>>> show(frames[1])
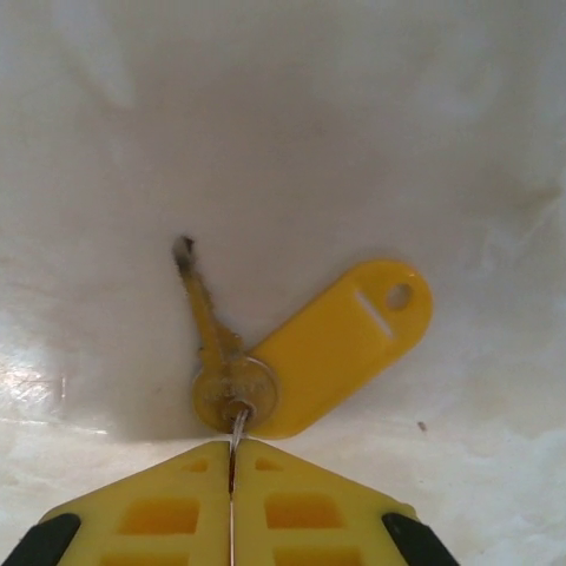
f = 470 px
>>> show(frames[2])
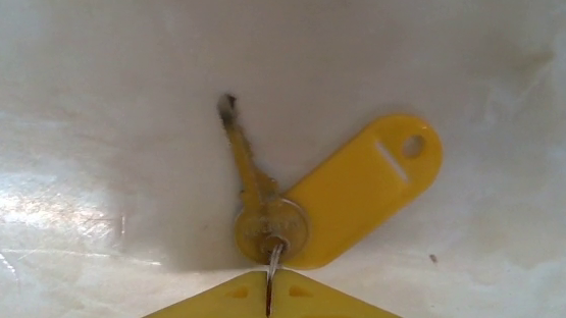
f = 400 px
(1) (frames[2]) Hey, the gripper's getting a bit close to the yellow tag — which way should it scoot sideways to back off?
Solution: Left
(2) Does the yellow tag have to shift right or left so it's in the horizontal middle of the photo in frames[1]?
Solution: Left
